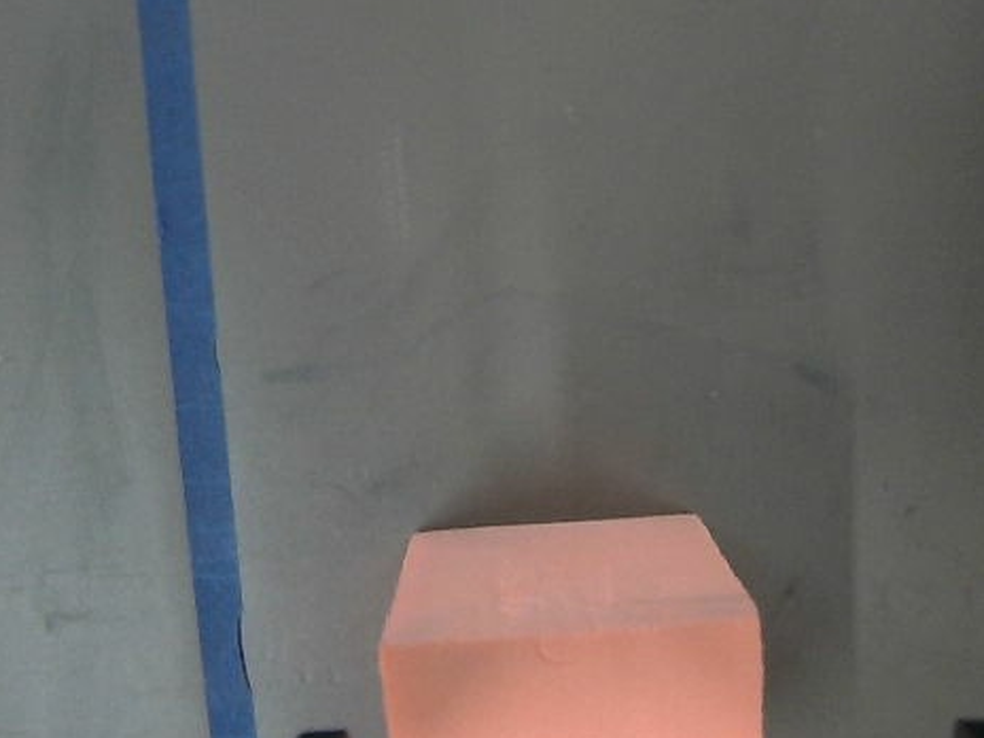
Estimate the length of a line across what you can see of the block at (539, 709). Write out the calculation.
Actual size ≈ 6.0 cm
Edge pixels: (387, 712), (760, 706)
Apparent size = √((760 - 387)² + (712 - 706)²) = 373 px
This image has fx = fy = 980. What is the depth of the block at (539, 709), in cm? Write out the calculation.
Depth = focal length × actual size / apparent size = 980 × 6.0 / 373 = 15.8 cm
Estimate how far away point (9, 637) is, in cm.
21.2
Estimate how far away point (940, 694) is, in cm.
22.5
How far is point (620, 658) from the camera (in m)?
0.156
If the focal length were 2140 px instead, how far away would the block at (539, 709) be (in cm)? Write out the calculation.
Depth = focal length × actual size / apparent size = 2140 × 6.0 / 373 = 34.4 cm
